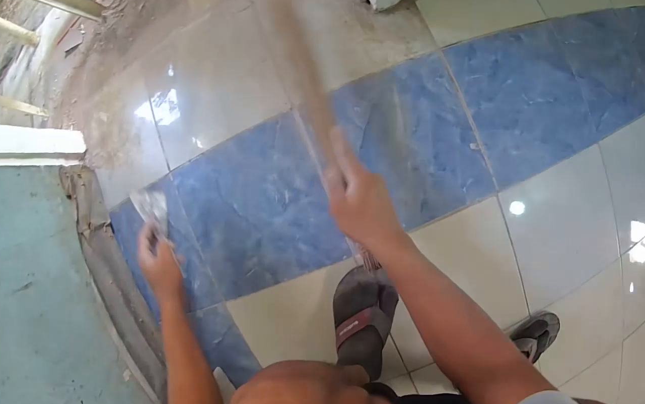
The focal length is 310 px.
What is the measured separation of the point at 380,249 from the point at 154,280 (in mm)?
356

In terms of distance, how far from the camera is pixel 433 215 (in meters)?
0.548

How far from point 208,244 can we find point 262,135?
9.78 inches

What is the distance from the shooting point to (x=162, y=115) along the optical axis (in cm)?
60.3

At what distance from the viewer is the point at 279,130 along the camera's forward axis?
0.577m

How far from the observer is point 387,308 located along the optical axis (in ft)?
1.753

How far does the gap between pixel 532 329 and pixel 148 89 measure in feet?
3.269

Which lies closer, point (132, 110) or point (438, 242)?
point (438, 242)

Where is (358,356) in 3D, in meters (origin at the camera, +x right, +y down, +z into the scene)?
(0.058, 0.279, 0.507)

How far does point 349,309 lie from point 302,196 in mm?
227

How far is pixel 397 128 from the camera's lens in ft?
1.783

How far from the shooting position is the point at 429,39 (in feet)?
1.690

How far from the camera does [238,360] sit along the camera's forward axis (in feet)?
2.033

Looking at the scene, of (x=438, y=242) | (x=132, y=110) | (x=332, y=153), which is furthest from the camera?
(x=132, y=110)

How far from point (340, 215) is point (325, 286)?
0.805ft

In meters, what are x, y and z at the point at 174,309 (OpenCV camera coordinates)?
(-0.233, 0.166, 0.423)

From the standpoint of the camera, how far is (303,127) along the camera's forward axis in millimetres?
568

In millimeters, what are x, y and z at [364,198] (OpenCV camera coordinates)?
(52, -5, 380)

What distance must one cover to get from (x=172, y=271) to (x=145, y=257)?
6.0cm

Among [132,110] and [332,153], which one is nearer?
[332,153]

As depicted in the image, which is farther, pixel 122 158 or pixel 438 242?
pixel 122 158

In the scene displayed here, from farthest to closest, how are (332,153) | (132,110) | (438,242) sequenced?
(132,110) → (438,242) → (332,153)

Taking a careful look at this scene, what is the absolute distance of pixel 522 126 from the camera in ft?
1.643
